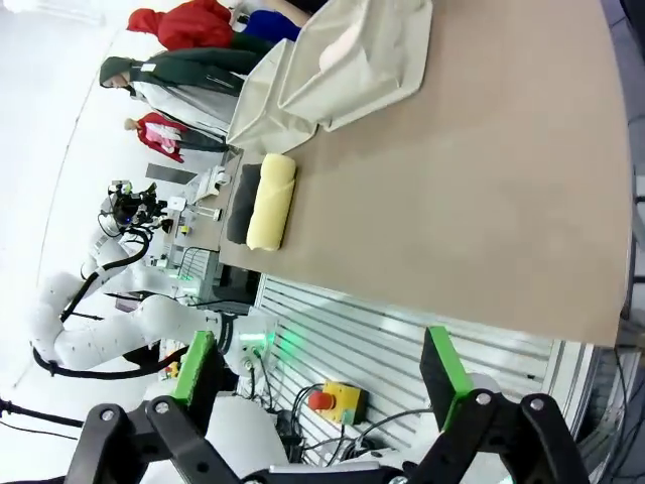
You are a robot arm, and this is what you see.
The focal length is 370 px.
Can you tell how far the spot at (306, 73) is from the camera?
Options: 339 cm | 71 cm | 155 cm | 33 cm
71 cm

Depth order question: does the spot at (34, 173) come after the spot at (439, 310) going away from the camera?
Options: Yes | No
Yes

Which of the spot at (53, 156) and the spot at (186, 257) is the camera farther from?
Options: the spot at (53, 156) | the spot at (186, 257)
the spot at (53, 156)

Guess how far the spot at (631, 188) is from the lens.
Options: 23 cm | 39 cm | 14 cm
23 cm

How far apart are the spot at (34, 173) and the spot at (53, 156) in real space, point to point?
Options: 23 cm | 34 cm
34 cm

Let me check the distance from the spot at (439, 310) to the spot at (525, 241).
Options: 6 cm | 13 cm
13 cm

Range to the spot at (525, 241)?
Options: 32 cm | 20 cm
32 cm

